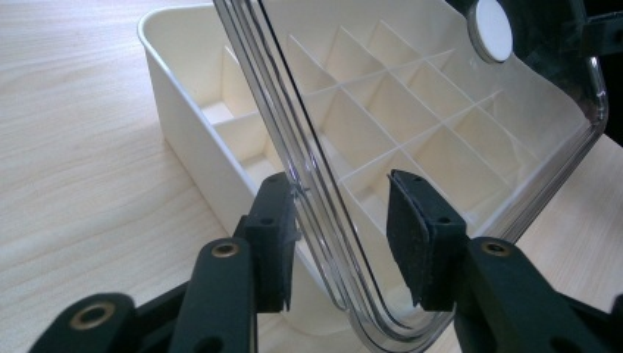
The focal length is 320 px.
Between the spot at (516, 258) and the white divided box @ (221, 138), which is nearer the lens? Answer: spot at (516, 258)
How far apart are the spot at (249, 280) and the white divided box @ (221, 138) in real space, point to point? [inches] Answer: 3.0
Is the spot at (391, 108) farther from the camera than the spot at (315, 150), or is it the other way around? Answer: spot at (391, 108)
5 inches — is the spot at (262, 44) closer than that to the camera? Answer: Yes.
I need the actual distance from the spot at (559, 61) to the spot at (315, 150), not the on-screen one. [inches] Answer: 10.9
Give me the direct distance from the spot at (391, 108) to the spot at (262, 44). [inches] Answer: 7.8
